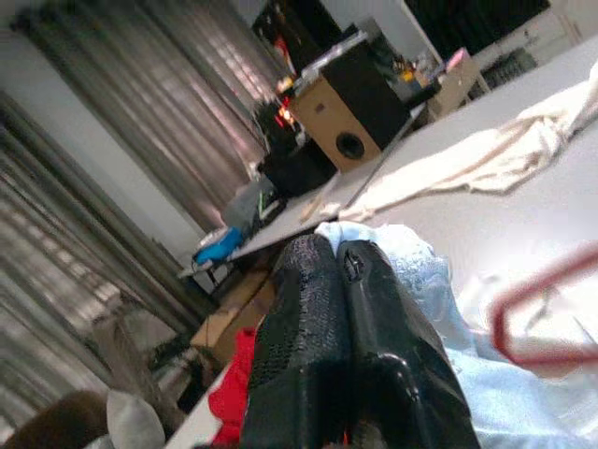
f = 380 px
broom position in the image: not in view
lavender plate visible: 0
direct distance the spot at pixel <360, 359>–the spot at pixel <433, 200> (cm): 69.1
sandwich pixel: not in this picture
